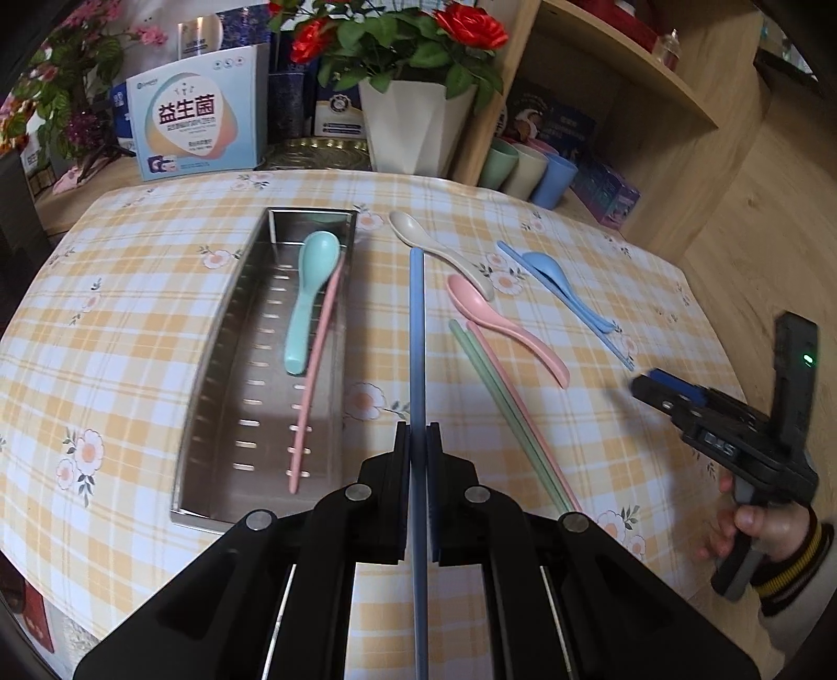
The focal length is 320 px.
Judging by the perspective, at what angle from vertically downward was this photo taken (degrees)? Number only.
39

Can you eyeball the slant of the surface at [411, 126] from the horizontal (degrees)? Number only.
79

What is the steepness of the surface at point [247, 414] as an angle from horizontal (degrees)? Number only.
1

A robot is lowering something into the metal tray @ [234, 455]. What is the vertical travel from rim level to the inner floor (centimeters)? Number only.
4

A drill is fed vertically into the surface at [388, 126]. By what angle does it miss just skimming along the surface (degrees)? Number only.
15

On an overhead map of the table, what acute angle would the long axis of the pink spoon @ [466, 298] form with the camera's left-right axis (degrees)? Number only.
44

